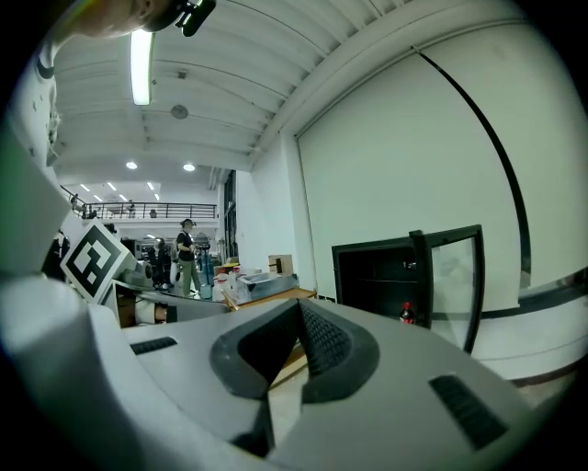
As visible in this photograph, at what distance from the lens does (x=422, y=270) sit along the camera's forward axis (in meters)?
0.306

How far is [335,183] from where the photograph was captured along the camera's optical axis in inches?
50.52

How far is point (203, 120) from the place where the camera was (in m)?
1.450

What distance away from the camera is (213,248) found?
5.640 meters

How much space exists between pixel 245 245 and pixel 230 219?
112.90 inches

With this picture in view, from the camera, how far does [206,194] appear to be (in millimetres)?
5809

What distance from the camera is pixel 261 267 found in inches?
85.26

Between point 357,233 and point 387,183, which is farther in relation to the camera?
point 357,233

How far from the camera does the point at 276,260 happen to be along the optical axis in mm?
1557

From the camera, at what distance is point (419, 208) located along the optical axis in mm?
728

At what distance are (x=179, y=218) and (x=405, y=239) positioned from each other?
7.287m

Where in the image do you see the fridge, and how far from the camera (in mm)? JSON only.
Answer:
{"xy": [404, 275], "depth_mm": 590}

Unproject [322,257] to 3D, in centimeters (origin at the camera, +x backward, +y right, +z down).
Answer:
(-144.7, 27.5, 27.1)

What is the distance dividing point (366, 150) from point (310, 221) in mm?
907

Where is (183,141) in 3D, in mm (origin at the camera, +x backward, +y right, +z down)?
(-1671, -1859, -1489)

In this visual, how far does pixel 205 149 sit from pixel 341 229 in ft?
8.403

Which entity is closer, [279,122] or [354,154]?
[354,154]

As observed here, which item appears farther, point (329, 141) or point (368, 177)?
point (329, 141)
